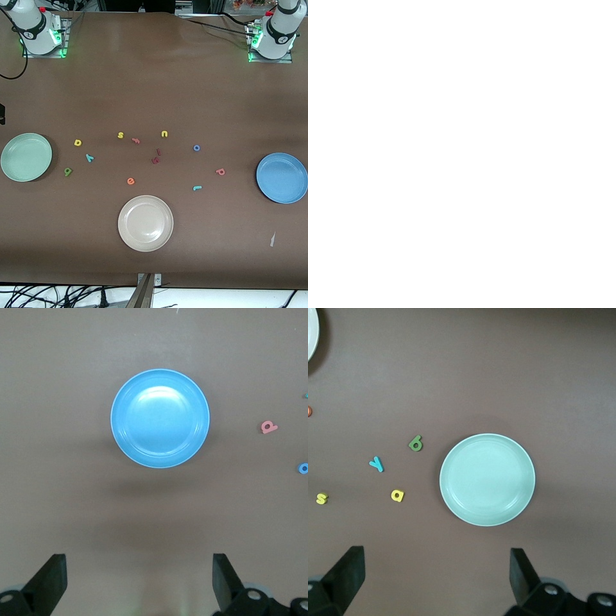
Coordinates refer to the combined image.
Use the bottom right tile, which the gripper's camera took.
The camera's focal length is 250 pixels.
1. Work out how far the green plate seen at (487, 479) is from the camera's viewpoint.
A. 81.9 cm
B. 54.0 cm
B.
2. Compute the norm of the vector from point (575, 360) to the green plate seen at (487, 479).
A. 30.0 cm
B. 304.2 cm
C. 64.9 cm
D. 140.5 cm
A.
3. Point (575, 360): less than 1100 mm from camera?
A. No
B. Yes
B.
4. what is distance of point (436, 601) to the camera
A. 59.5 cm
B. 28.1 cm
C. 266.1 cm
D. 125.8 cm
A.
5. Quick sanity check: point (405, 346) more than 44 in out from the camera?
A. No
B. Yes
A.
